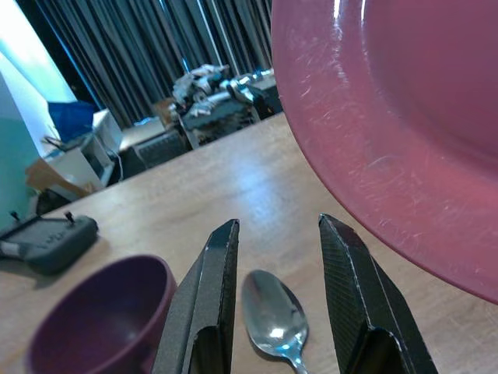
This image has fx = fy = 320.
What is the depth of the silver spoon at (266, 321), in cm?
22.0
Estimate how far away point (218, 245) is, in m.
0.087
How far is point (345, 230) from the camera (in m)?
0.094
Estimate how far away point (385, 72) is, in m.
0.132
